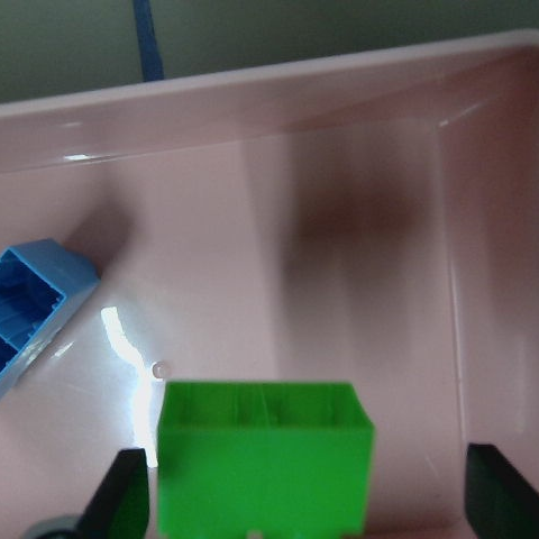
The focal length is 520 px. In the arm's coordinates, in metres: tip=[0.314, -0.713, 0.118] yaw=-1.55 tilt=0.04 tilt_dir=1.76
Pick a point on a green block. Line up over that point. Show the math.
Green block: pixel (264, 454)
Where the gripper would land: (304, 461)
Offset right in the image ~ -0.012 m
Offset up in the image ~ 0.009 m
Image right, in the arm's axes = (cos(yaw), sin(yaw)) = (cos(-1.55), sin(-1.55)) = (0.021, -1.000)
Image up, in the arm's axes = (-sin(yaw), cos(yaw)) = (1.000, 0.021)
Move = offset right * image right + offset up * image up = -0.012 * (0.021, -1.000) + 0.009 * (1.000, 0.021) = (0.009, 0.012) m
Goal = tip + move = (0.314, -0.713) + (0.009, 0.012) = (0.323, -0.701) m
Length of the move = sqrt(0.009**2 + 0.012**2) = 0.015 m
Lined up already (within 0.02 m)? 0.015 < 0.02, so yes
